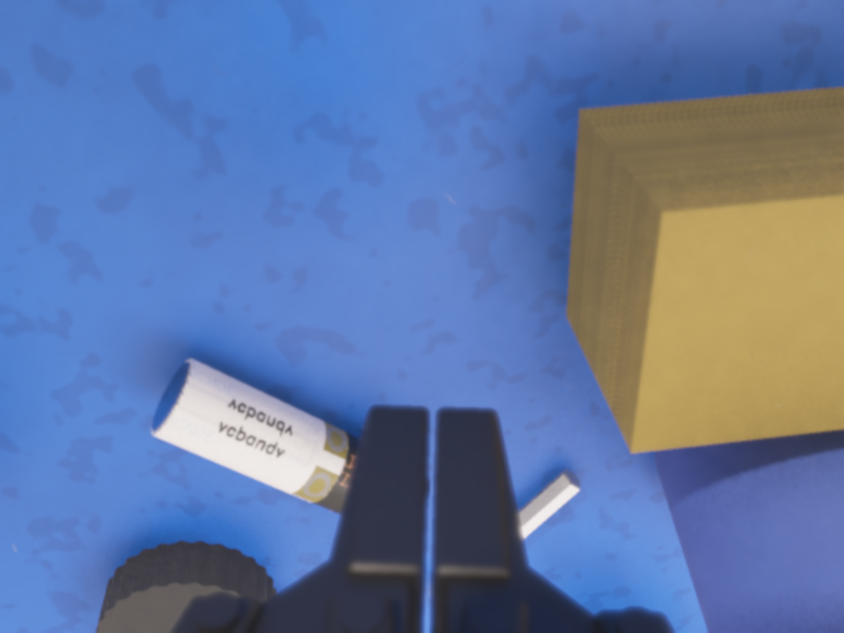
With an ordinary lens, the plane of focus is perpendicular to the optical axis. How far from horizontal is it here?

Around 34 deg

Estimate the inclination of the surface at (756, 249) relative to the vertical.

Around 90 deg

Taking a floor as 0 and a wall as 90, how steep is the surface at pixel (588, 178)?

Around 90 deg

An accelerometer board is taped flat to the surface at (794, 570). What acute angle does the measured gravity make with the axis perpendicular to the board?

Around 83 deg

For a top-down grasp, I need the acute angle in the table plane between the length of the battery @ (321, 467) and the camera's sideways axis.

Around 37 deg

